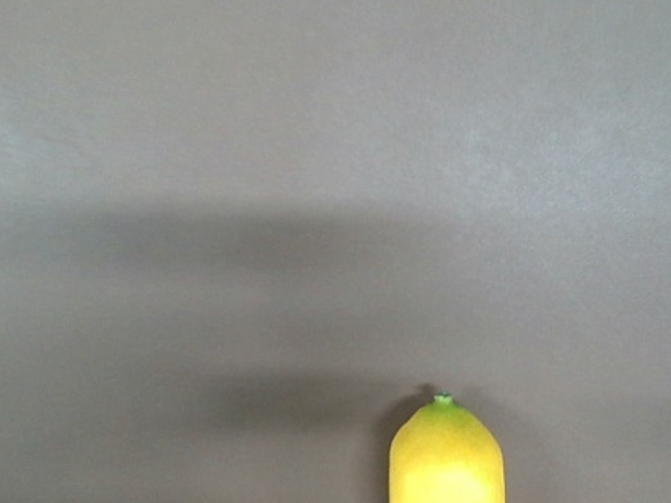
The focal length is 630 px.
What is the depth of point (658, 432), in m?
0.34
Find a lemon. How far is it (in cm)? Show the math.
Position in the image: (448, 484)
Opposite edges: (388, 486), (505, 486)
Size in the image = 505 − 388 = 117 px
Physical size ≈ 5.4 cm
Distance from the camera = focal length × physical size ÷ size in the image = 630 × 5.4 ÷ 117 = 29.1 cm
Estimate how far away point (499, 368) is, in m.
0.33
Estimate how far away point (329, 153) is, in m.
0.32
